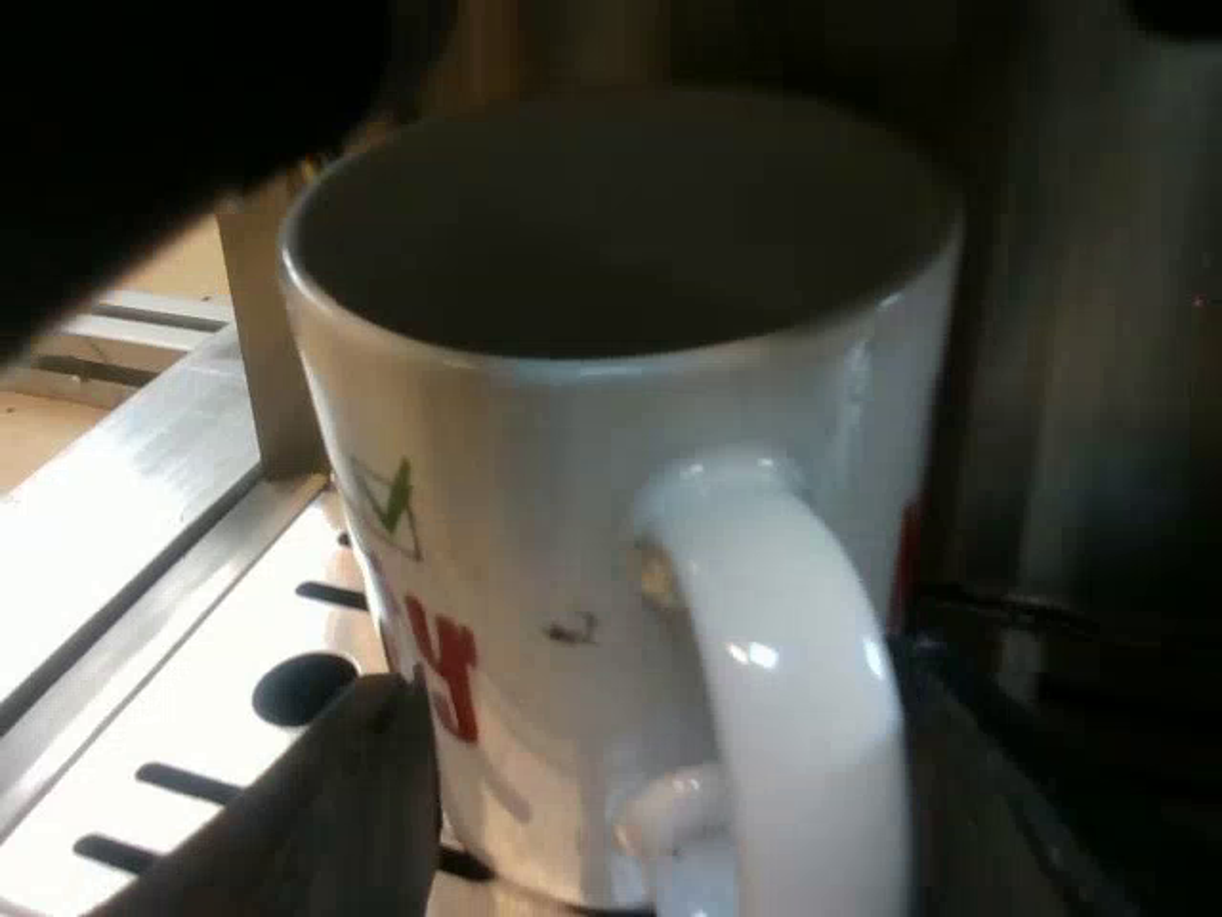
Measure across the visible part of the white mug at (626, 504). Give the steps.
Real size ≈ 7.3 cm
Edges: (346, 504), (909, 504)
Size in the image = 909 - 346 = 563 px
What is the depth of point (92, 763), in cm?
20.9
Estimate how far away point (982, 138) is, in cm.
17.3
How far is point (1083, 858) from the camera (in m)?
0.09
